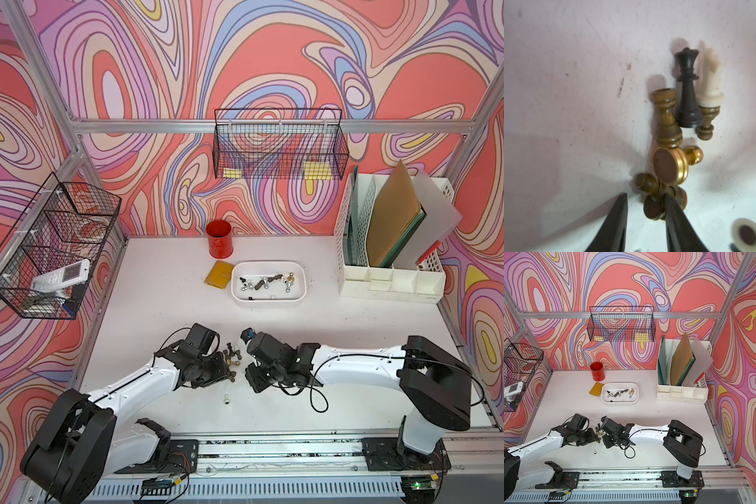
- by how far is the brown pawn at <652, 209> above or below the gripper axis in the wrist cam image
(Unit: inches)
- Down 0.3 inches.
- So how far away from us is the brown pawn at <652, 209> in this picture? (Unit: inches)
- Approx. 3.9 inches.
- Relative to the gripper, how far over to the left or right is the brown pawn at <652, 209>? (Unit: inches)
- Right 0.2 inches.
